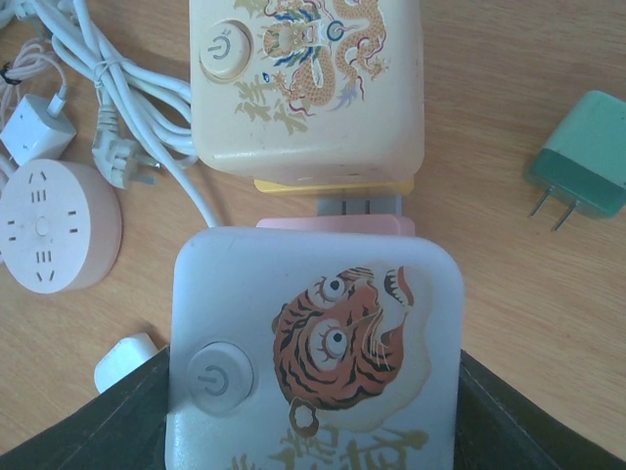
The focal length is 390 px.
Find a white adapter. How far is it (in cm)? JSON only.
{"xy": [60, 210], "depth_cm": 27.6}
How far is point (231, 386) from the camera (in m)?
0.073
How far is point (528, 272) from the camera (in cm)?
20.0
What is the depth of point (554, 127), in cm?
19.5
